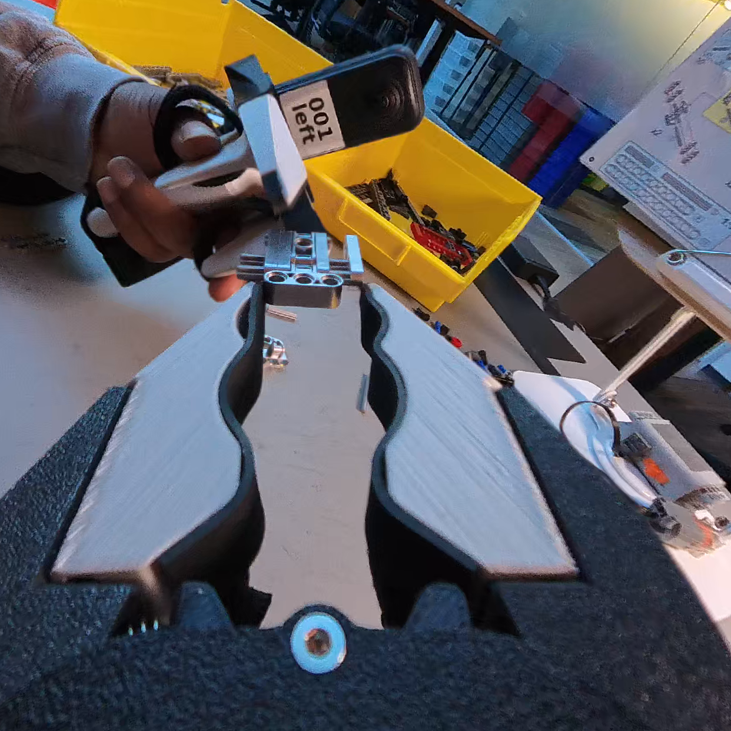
Any idea how far the surface at column 364, row 421 is from the surface at column 544, row 15?
Answer:
approx. 594.7 cm
Which is further off, the surface at column 364, row 421 or the surface at column 544, row 15?
Answer:
the surface at column 544, row 15
Measure the surface at column 162, row 232 to the surface at column 473, row 435, straight line.
Answer:
approx. 19.8 cm
Is it the surface at column 459, row 447 or the surface at column 509, row 371 that's farther from the camera?
Answer:
the surface at column 509, row 371
Am I right that the surface at column 473, row 435 is closer to the camera than the surface at column 263, row 496, or not? Return a boolean.
Answer:
true
Tell me how far into the scene the surface at column 162, row 232 sits, measured from the camera.
Answer:
approx. 22.3 cm
In three-dimensional space, how far apart are the surface at column 509, row 371 and the surface at column 459, row 447?
Answer:
approx. 41.5 cm
